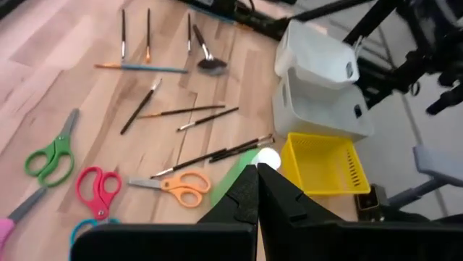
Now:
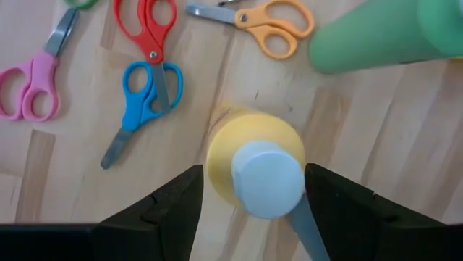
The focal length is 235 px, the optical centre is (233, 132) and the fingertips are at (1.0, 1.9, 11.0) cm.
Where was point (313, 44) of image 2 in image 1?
[212, 196]
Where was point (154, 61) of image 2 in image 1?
[101, 217]
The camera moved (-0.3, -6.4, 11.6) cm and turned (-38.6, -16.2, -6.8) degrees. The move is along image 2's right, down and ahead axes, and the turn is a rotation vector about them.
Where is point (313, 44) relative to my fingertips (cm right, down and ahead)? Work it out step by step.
In image 1: (212, 196)
Lens distortion: small
Without the rotation = (212, 196) rotated by (38.6, 16.2, 6.8) degrees = (285, 31)
Parallax in x = 285 − 313 = -28 px
Pixels from centre = 285 − 233 = 52 px
Depth = (focal length × move right − pixels from centre × move ahead) / parallax = (235 × (-0.3) − 52 × 11.6) / (-28) = (-70.5 − 603.2) / (-28) = -673.7 / (-28) = 24.1 cm
Right of the camera = (x − centre x) × depth / focal length = (313 − 233) × 24.1 / 235 = 8.2 cm
Down from the camera = (y − centre y) × depth / focal length = (44 − 132) × 24.1 / 235 = -9.0 cm
Offset = (right, down, depth) − fingertips = (8.2, -9.0, 24.1) − (1.0, 1.9, 11.0) = (7.2, -10.9, 13.1) cm
Between the fingers? no
